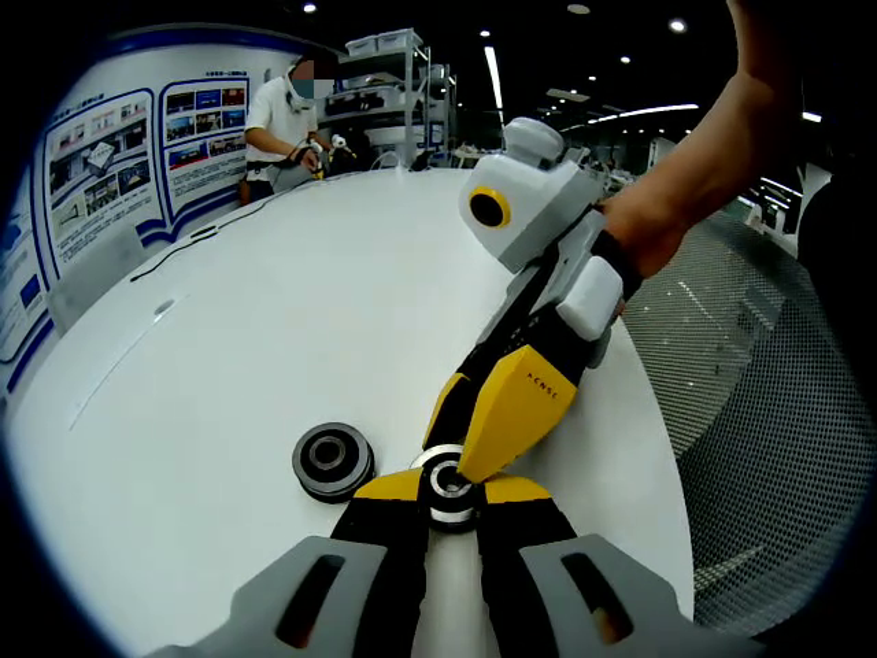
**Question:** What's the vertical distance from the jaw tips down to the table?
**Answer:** 2.7 centimetres

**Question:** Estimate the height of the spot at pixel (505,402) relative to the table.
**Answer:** 6.8 centimetres

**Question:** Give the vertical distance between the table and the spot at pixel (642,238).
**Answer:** 10.6 centimetres

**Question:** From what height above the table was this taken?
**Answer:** 14.4 centimetres

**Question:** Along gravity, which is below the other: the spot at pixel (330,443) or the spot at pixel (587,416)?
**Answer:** the spot at pixel (587,416)

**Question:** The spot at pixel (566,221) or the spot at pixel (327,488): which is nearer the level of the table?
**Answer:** the spot at pixel (327,488)

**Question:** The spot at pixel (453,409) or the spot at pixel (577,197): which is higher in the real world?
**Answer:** the spot at pixel (577,197)

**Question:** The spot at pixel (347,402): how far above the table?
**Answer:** 0.0 centimetres

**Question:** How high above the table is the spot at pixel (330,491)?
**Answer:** 1.7 centimetres

